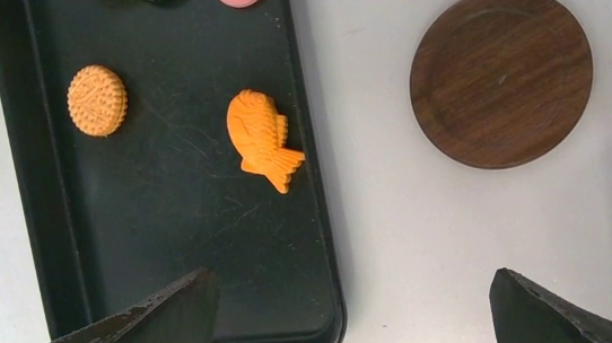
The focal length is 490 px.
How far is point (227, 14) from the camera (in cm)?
30.0
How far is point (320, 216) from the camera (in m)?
0.28
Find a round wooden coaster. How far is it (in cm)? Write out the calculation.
Position in the image: (500, 81)
Edge pixels: (410, 78), (592, 78)
Size in pixels = 592 - 410 = 182 px
Real size: about 8.8 cm
Distance = focal length * real size / size in pixels = 490 * 8.8 / 182 = 23.7 cm
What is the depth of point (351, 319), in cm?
29.2
